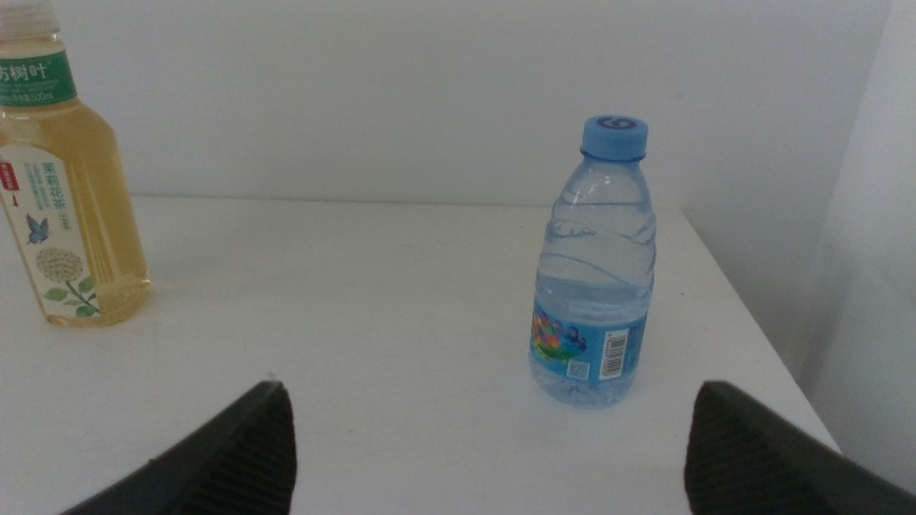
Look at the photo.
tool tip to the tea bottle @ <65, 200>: 37.5 centimetres
